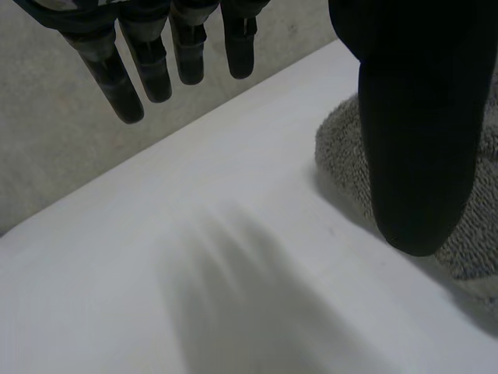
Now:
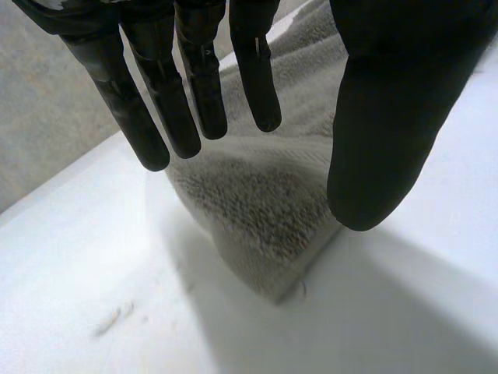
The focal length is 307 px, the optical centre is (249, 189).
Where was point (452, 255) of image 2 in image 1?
out of view
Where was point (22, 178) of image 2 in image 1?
[35, 196]
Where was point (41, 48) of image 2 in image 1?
[71, 68]
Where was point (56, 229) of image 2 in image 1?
[89, 274]
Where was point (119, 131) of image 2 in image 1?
[138, 154]
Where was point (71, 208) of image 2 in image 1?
[102, 249]
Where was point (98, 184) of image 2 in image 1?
[129, 223]
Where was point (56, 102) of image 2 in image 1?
[79, 122]
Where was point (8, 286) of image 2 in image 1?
[43, 340]
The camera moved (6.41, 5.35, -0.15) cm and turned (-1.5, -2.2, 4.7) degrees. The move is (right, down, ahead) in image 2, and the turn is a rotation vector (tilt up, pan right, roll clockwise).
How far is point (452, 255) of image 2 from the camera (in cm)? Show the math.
Match in image 1: out of view, so can't triangulate
Depth: about 13.8 cm
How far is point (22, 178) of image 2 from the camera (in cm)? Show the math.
Match in image 1: (35, 196)
Lens distortion: small
Corrected for the turn = (35, 196) rotated by (1.5, 2.2, -4.7) degrees = (53, 204)
Disparity in x = 53 - 22 = 31 px
Pixels from centre = 53 - 249 = -196 px
Depth = (focal length * move right - pixels from centre * move ahead) / disparity = (307 * 6.41 - (-196) * (-0.15)) / 31 = (1967.87 - 29.4) / 31 = 1938.47 / 31 = 62.5 cm
